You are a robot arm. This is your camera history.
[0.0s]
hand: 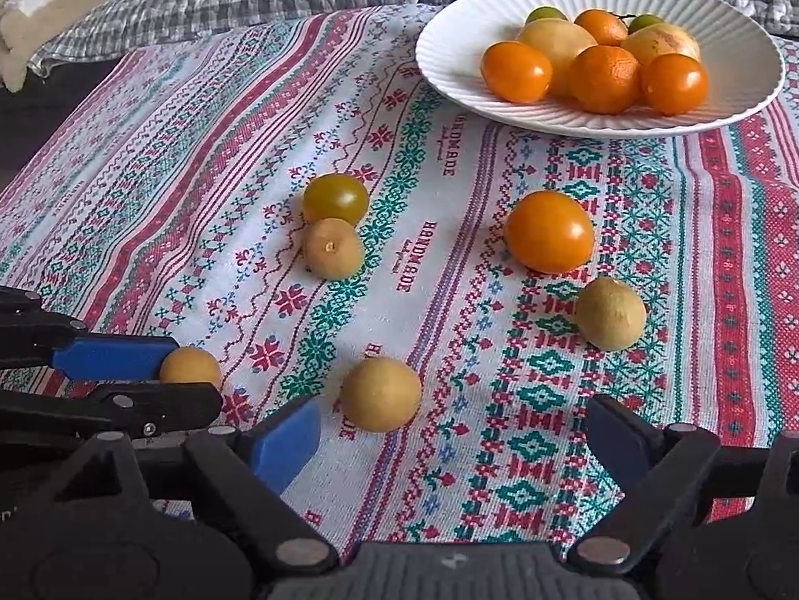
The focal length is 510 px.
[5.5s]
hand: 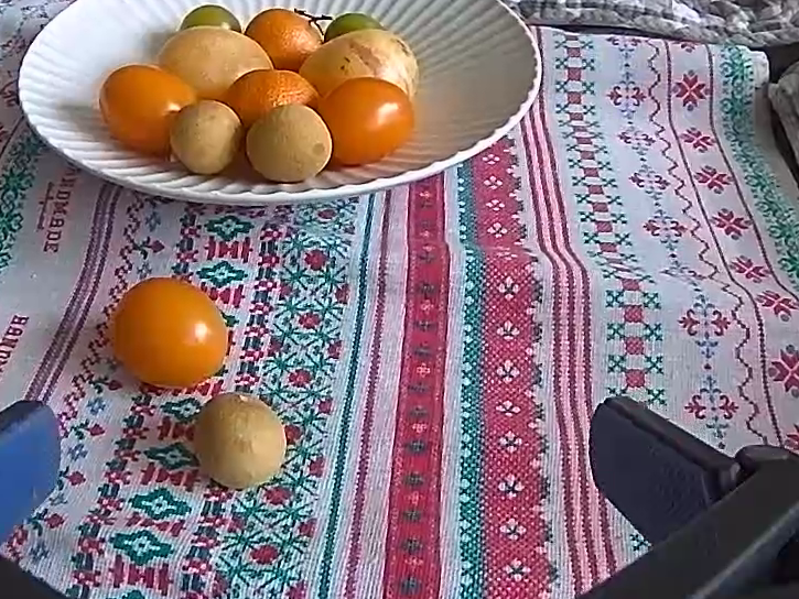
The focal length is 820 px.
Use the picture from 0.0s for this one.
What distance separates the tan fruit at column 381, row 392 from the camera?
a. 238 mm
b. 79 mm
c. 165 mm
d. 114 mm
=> c.
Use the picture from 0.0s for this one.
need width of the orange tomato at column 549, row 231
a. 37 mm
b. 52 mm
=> a.
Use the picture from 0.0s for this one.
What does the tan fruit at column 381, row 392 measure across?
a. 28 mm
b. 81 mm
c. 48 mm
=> a.
